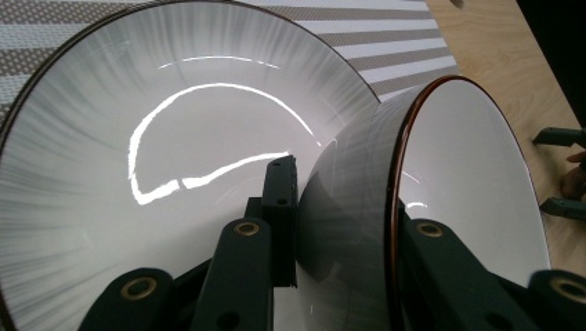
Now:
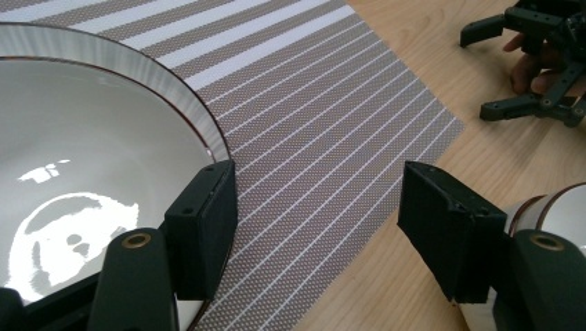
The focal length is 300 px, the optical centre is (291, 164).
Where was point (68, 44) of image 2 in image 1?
[305, 47]
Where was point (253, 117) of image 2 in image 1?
hidden
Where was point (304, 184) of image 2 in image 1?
hidden
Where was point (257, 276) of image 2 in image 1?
hidden
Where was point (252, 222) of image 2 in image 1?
hidden
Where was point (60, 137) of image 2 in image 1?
[269, 127]
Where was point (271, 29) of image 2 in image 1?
[412, 78]
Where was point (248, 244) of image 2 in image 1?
hidden
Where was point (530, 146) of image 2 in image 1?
[569, 243]
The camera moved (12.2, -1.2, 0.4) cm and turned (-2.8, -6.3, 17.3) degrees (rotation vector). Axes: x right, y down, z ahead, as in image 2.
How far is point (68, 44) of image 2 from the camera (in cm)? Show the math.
Same point in image 1: (305, 47)
Lens distortion: small
Without the rotation = (305, 47) rotated by (2.8, 6.3, -17.3) degrees = (300, 26)
Parallax in x = 300 - 68 = 232 px
Pixels from centre = 300 - 291 = 9 px
Depth = (focal length · move right - pixels from centre · move ahead) / parallax = (300 · 12.2 - 9 · 0.4) / 232 = (3660 - 3.6) / 232 = 3656.4 / 232 = 15.8 cm
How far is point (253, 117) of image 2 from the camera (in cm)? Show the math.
Same point in image 1: hidden, so can't triangulate
Depth ≈ 20.7 cm
